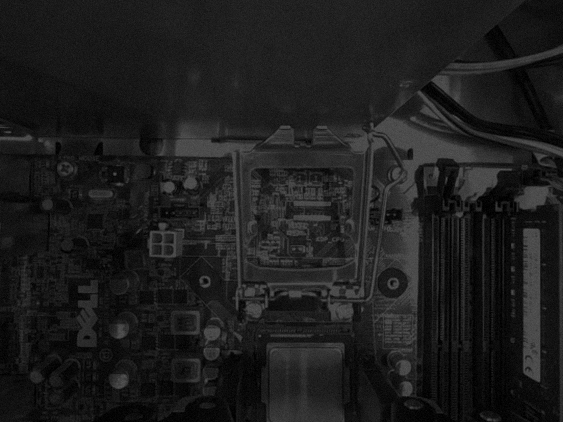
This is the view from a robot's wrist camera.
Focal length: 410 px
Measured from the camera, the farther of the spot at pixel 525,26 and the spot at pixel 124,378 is the spot at pixel 525,26.
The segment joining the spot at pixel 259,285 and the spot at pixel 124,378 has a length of 6 cm.
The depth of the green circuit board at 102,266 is 16 cm.
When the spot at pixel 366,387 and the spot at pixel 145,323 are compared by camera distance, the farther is the spot at pixel 145,323.
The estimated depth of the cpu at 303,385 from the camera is 16 cm.
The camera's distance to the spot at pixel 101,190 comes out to 16 cm.
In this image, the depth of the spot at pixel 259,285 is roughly 16 cm.
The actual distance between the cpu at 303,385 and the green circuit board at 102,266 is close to 9 cm.
